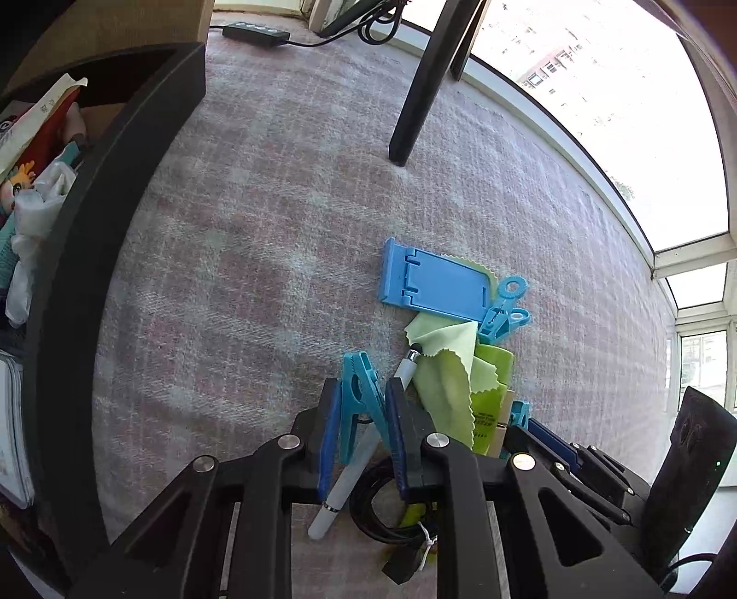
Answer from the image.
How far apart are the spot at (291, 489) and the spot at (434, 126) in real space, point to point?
23 centimeters
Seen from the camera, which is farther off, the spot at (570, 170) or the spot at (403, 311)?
The spot at (570, 170)
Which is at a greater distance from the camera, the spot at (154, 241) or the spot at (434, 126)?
The spot at (434, 126)
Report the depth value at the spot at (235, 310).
11 centimeters
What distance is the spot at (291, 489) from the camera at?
6 centimeters
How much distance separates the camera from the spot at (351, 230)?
14 centimeters
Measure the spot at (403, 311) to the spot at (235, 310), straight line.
8 centimeters
